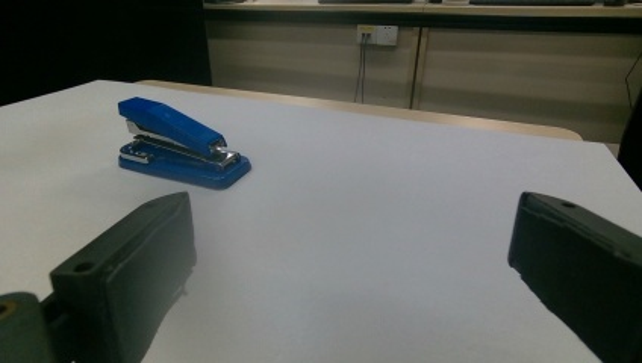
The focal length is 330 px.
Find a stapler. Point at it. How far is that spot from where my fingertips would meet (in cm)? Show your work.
Where the fingertips would meet: pixel (346, 200), depth ≈ 11.2 cm
Stapler: pixel (177, 150), depth ≈ 30.6 cm
Forward = object depth − fingertip depth = 30.6 − 11.2 = 19.4 cm
Right of the fingertips ≈ -14.2 cm
Down from the fingertips ≈ -3.5 cm
Total distance = √(forward² + right² + down²) = √(19.4² + (-14.2)² + (-3.5)²) = 24.3 cm
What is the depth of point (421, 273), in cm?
20.1
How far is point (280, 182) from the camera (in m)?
0.296
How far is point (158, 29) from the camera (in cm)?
111.2
